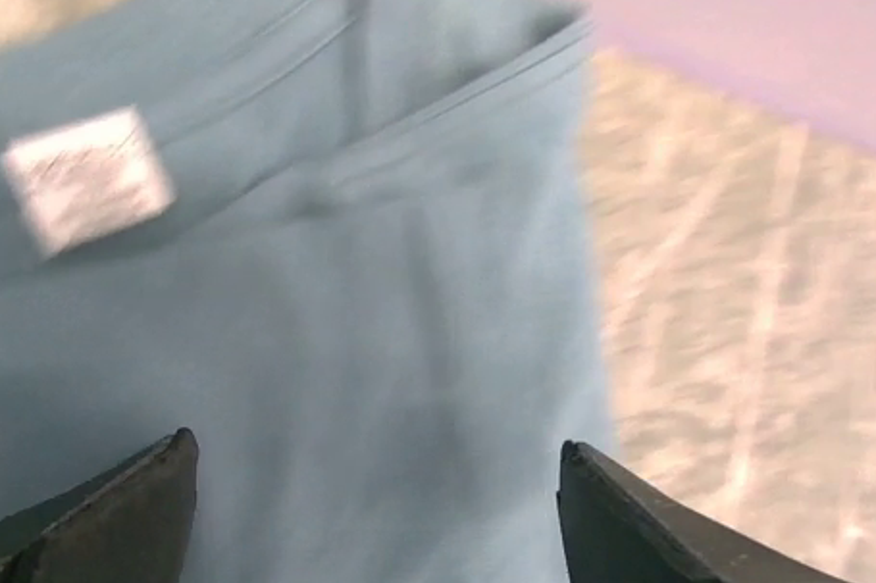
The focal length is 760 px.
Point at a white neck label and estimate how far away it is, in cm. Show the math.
Position in the image: (85, 181)
Edge pixels: (17, 204), (154, 153)
Size in pixels = sqrt((154 - 17)^2 + (204 - 153)^2) = 146 px
Physical size: about 3.0 cm
Distance from the camera = focal length * physical size / size in pixels = 760 * 3.0 / 146 = 15.6 cm
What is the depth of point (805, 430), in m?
0.350
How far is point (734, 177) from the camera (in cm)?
30.4
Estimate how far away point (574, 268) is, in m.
0.246
